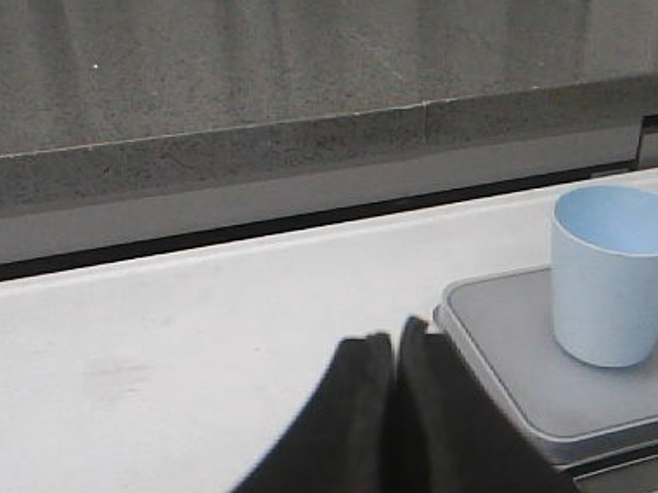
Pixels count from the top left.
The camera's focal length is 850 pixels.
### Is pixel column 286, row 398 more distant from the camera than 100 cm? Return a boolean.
false

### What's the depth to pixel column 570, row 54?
Pixel column 570, row 54 sits about 74.0 cm away.

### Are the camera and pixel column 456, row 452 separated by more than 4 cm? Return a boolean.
true

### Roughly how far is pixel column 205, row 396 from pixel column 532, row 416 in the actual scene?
Around 19.4 cm.

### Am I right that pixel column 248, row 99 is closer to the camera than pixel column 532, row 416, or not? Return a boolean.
false

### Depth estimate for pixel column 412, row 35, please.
79.2 cm, roughly.

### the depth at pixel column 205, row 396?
Estimated at 51.7 cm.

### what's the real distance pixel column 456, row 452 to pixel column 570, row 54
My estimate is 71.2 cm.

